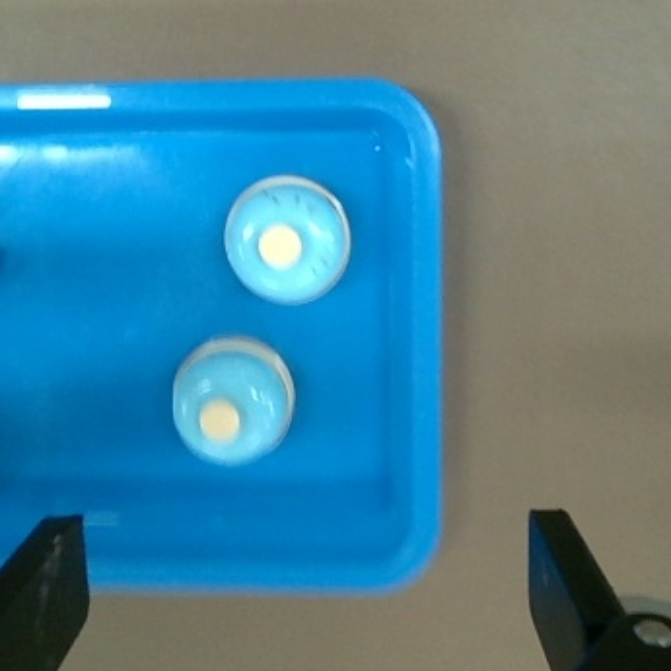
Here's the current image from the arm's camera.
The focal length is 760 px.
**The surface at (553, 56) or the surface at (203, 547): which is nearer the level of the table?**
The surface at (553, 56)

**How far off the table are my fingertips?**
About 9.6 inches

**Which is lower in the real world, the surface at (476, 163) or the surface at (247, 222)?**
The surface at (476, 163)

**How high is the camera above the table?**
About 15.7 inches

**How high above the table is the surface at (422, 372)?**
About 1.3 inches

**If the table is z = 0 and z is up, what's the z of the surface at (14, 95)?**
About 1.2 inches

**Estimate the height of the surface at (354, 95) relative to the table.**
About 1.2 inches

